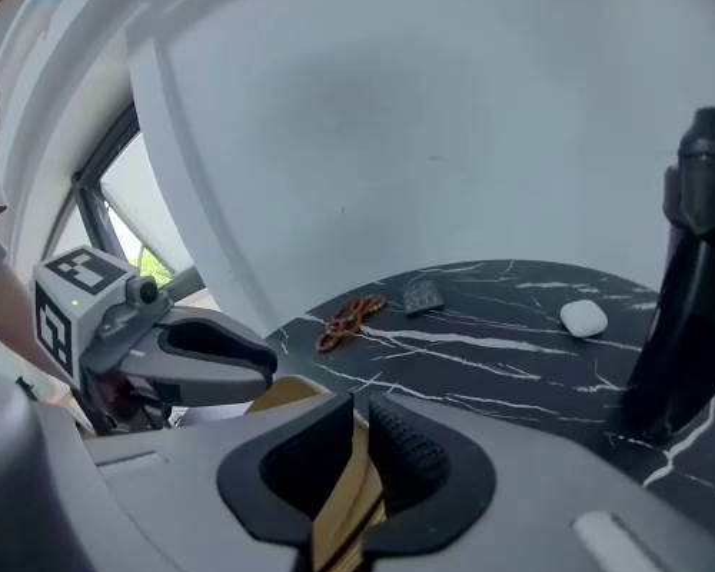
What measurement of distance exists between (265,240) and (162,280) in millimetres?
1170

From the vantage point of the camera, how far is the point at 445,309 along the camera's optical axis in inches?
13.04

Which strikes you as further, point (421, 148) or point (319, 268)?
point (319, 268)

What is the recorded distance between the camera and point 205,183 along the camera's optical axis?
1.451 feet

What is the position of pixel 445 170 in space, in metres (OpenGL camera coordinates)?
(0.195, 0.257, -0.429)

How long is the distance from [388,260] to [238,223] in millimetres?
388

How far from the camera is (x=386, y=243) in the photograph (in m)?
0.51

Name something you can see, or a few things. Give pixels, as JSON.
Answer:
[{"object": "black bottle", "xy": [707, 285]}]

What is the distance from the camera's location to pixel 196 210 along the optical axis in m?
0.44

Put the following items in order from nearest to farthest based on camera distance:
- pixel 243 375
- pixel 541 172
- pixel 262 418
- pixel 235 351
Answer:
pixel 262 418 → pixel 243 375 → pixel 235 351 → pixel 541 172

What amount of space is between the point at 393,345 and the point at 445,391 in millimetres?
110

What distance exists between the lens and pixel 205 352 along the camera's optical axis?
0.531 feet

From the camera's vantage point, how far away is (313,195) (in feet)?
1.53

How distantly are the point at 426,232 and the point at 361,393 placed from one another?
0.39 m

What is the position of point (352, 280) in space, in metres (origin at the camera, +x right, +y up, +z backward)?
(-0.013, 0.013, -0.547)

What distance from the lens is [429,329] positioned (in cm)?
30.5

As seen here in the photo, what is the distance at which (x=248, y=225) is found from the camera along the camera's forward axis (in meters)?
0.49

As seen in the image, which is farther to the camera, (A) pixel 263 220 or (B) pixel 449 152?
(A) pixel 263 220
